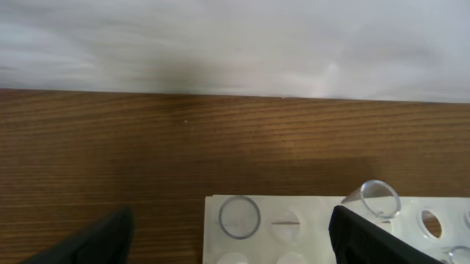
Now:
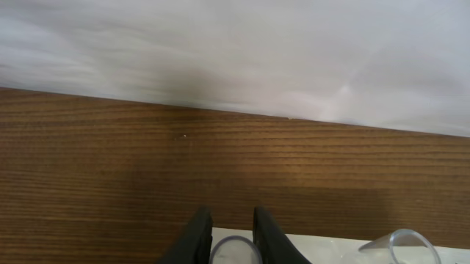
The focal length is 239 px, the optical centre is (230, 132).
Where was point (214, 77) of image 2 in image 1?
[209, 64]
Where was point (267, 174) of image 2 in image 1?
[264, 150]
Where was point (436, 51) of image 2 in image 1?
[413, 24]
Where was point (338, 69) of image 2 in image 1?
[324, 48]
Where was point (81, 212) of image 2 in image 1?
[98, 197]
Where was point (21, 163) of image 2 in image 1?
[38, 158]
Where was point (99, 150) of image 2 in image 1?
[108, 141]
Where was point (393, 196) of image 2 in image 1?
[380, 162]
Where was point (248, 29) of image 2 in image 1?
[237, 17]
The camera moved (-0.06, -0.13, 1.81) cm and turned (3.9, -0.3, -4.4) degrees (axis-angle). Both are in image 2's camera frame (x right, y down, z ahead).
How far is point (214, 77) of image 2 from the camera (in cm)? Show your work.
In image 1: (209, 64)
Lens distortion: small
Corrected for the turn = (209, 64) rotated by (-3.9, 0.3, 4.4) degrees = (215, 80)
Parallax in y = 80 - 77 = 3 px, too small to triangulate
Depth ≈ 22.6 cm
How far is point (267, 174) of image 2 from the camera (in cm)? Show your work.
In image 1: (264, 150)
Lens distortion: small
Corrected for the turn = (264, 150) rotated by (-3.9, 0.3, 4.4) degrees = (263, 169)
Parallax in y = 169 - 174 = -5 px, too small to triangulate
Depth ≈ 23.2 cm
